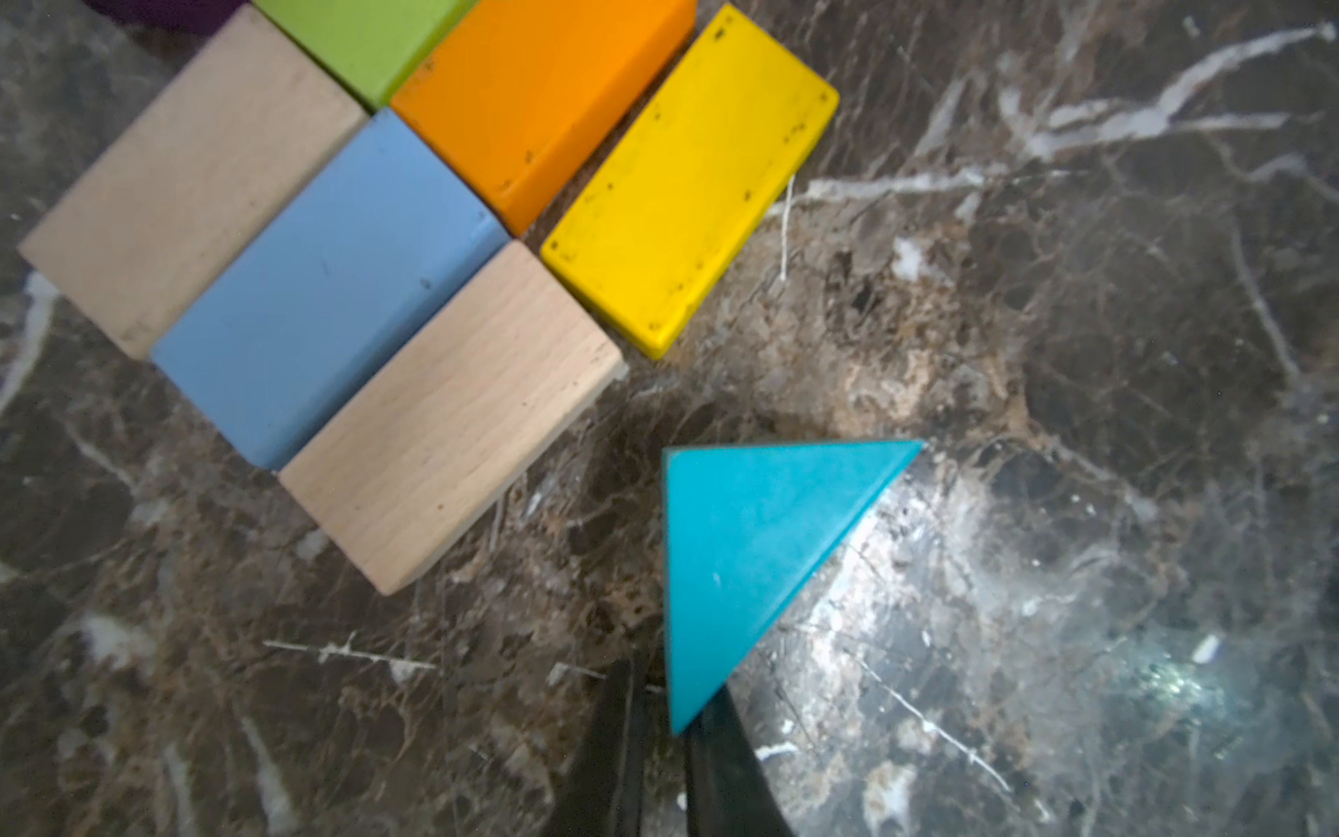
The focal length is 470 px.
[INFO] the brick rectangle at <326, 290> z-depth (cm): 8.5
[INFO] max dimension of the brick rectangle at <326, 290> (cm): 6.0
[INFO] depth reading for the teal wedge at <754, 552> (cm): 7.2
